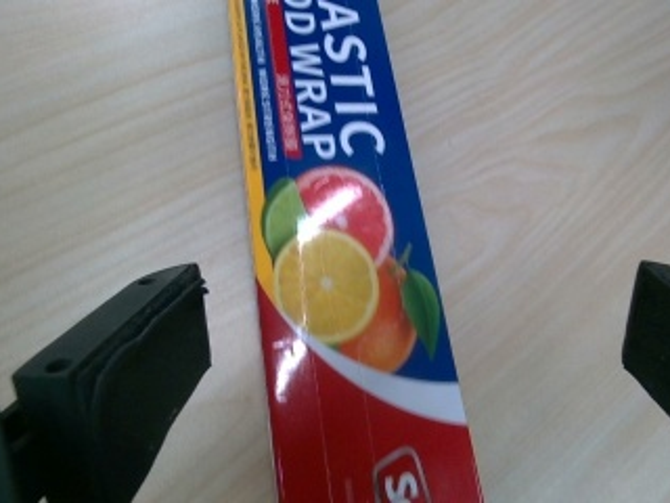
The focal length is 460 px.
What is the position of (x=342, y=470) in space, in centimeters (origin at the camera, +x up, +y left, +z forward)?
(-5.5, -0.2, 11.4)

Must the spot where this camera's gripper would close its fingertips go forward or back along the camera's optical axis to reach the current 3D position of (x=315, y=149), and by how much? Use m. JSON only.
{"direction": "forward", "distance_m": 0.025}

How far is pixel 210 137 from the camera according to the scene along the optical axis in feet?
0.627

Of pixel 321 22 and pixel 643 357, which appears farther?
pixel 321 22

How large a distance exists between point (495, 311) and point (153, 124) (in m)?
0.160

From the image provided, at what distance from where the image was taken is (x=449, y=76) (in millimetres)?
220

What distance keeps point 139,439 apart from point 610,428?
0.606 feet

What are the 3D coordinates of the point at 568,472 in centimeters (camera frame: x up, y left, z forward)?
(-8.7, -9.2, 17.1)

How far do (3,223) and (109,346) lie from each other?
135mm

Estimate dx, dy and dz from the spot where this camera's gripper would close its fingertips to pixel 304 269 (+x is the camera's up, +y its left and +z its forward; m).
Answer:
(0.003, 0.027, 0.015)

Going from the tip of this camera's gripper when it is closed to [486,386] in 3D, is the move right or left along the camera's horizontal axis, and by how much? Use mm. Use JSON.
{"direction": "right", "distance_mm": 42}

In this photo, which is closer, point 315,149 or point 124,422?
point 124,422

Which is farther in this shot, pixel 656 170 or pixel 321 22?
pixel 656 170

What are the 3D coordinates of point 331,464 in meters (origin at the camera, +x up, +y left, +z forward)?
(-0.053, 0.001, 0.114)

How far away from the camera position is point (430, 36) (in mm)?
225

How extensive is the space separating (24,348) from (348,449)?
116 mm

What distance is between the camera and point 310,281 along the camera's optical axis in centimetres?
12.6

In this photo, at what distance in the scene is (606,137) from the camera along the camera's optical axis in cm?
22.4

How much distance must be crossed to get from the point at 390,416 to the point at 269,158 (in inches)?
3.15

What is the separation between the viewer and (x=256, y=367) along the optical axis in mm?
167

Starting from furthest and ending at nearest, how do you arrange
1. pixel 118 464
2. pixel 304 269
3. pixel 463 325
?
1. pixel 463 325
2. pixel 304 269
3. pixel 118 464

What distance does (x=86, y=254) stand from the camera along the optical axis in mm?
170

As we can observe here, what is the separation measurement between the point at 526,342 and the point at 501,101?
11.8cm

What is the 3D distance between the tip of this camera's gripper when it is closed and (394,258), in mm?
20

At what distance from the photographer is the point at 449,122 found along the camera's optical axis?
212 millimetres

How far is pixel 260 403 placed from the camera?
0.164m

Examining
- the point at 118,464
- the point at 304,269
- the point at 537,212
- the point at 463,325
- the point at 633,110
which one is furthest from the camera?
the point at 633,110
